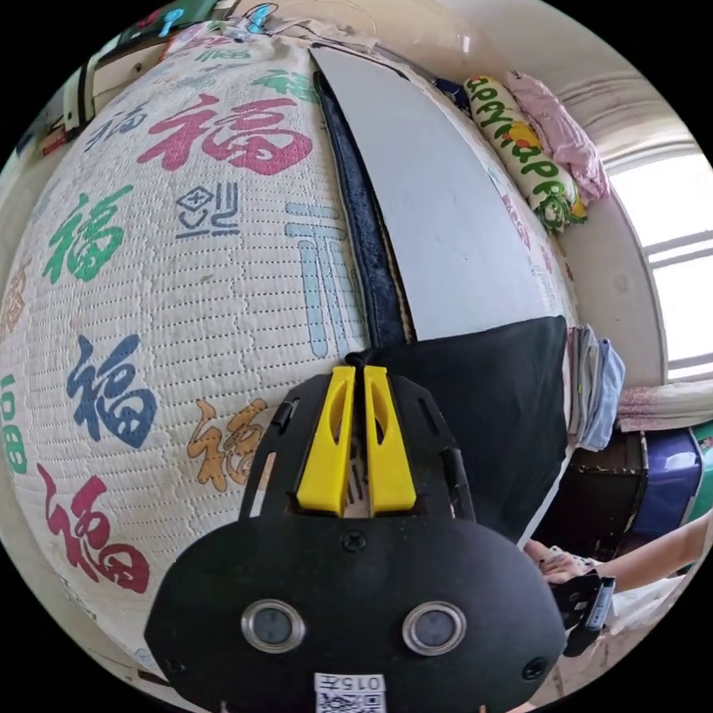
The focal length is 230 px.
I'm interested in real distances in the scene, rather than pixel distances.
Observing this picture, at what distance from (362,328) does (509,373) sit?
0.28m

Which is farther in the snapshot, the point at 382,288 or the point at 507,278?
the point at 507,278

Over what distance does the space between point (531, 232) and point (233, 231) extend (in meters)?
1.16

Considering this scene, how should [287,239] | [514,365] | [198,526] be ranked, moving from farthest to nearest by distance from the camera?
1. [514,365]
2. [287,239]
3. [198,526]

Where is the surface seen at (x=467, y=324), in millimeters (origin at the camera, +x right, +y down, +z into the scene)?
(163, -48, 305)

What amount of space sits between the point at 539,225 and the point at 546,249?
0.838 ft

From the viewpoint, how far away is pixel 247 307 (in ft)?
0.60

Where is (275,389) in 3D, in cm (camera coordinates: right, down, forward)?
(-7.0, 2.8, 18.6)

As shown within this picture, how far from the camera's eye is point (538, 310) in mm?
516

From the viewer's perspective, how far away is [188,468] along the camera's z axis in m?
0.14

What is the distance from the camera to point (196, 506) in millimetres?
133

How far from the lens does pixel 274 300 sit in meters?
0.20

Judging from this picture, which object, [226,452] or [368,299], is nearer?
[226,452]

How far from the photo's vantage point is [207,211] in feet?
0.56

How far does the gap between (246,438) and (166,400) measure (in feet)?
0.24

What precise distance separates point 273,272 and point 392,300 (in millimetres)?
132

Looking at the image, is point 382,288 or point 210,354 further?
point 382,288

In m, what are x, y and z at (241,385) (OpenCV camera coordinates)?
(-0.095, 0.023, 0.173)

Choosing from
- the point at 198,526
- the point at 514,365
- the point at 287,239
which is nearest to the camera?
the point at 198,526

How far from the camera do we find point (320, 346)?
0.694 feet

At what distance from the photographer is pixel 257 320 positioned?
0.611 feet

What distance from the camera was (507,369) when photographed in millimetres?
333
